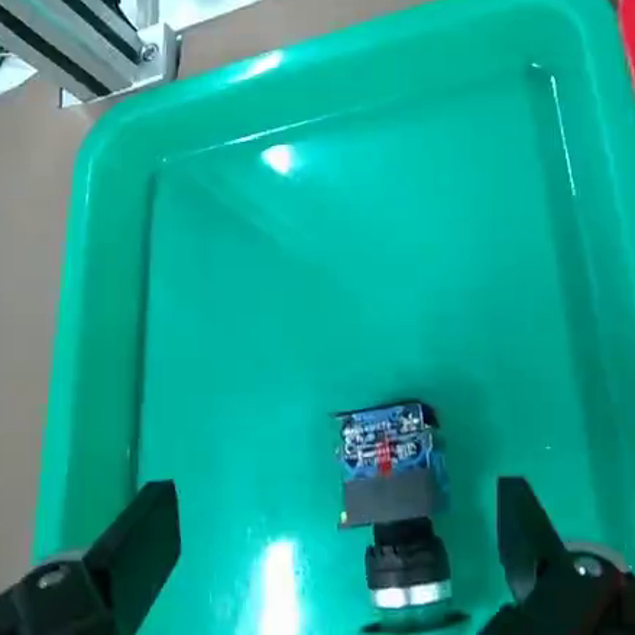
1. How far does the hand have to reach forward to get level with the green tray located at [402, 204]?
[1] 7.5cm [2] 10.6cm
2
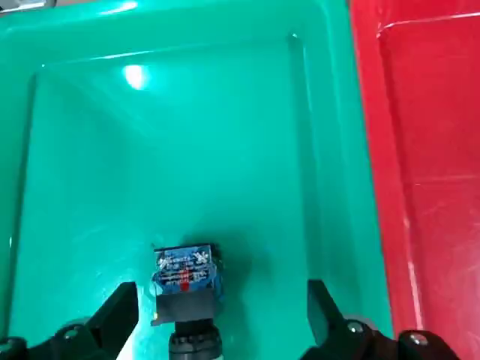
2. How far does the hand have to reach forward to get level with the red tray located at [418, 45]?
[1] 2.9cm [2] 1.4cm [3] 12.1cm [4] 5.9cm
4
